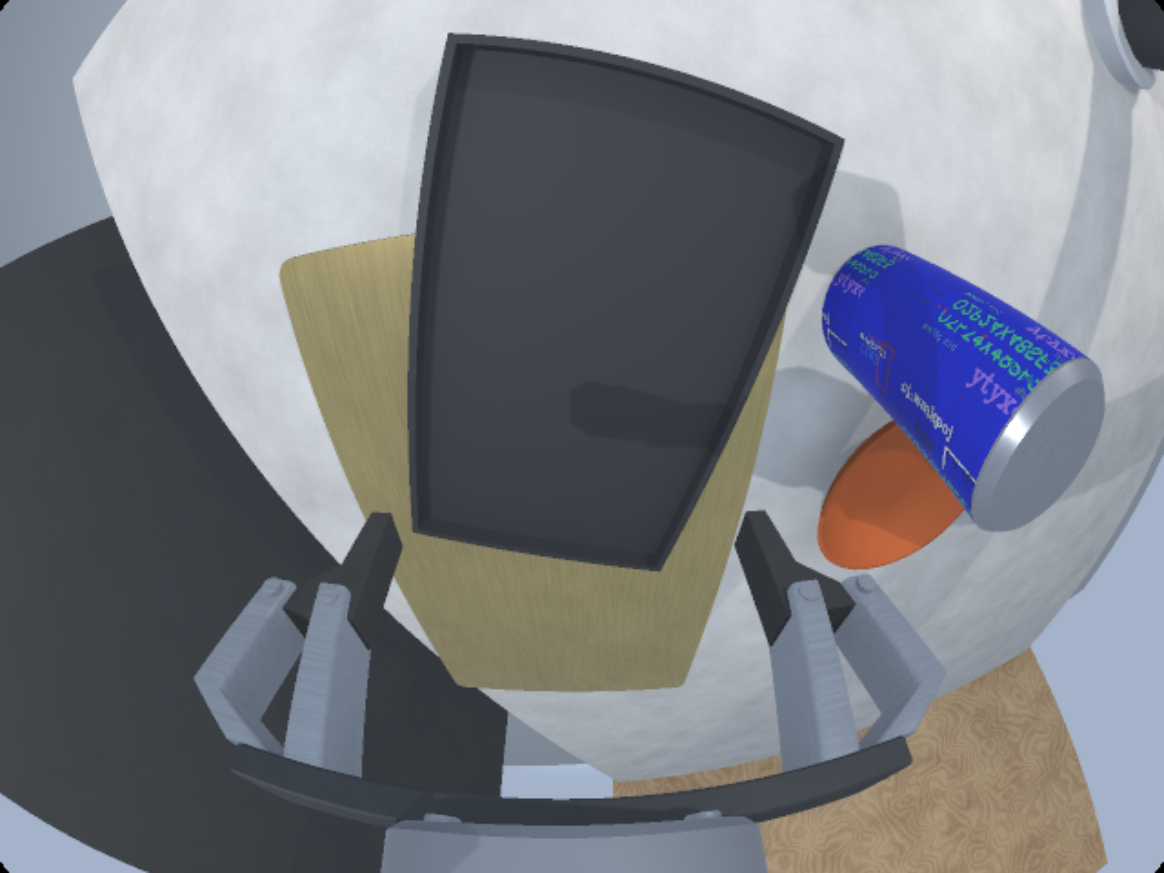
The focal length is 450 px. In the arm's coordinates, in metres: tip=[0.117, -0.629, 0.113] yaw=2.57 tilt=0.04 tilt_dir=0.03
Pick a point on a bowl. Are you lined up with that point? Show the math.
Bowl: at (884, 504)
Going straight down, the gripper lands at: (576, 347)
Error right in the image ≈ 0.208 m
Error up in the image ≈ -0.102 m
Image right, in the arm's axes = (cos(yaw), sin(yaw)) = (cos(2.57), sin(2.57)) = (-0.841, 0.541)
Image up, in the arm's axes = (-sin(yaw), cos(yaw)) = (-0.541, -0.841)
Move = error right * image right + error up * image up = 0.208 * (-0.841, 0.541) + (-0.102) * (-0.541, -0.841) = (-0.120, 0.198) m
New position = tip + move = (0.117, -0.629) + (-0.120, 0.198) = (-0.003, -0.431) m
Distance to move = sqrt((-0.120)^2 + 0.198^2) = 0.232 m
Lined up (within 0.02 m)? 0.232 >= 0.02, so no
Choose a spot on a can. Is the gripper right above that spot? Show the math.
Can: at (966, 382)
Going straight down, the gripper lands at: (576, 347)
Error right in the image ≈ 0.113 m
Error up in the image ≈ 0.038 m (measured in the arm's xy plane; from this camera angle, the point appears below the landing spot)
Image right, in the arm's axes = (cos(yaw), sin(yaw)) = (cos(2.57), sin(2.57)) = (-0.841, 0.541)
Image up, in the arm's axes = (-sin(yaw), cos(yaw)) = (-0.541, -0.841)
Move = error right * image right + error up * image up = 0.113 * (-0.841, 0.541) + 0.038 * (-0.541, -0.841) = (-0.116, 0.029) m
New position = tip + move = (0.117, -0.629) + (-0.116, 0.029) = (0.001, -0.600) m
Distance to move = sqrt((-0.116)^2 + 0.029^2) = 0.120 m
Lined up (within 0.02 m)? 0.120 >= 0.02, so no
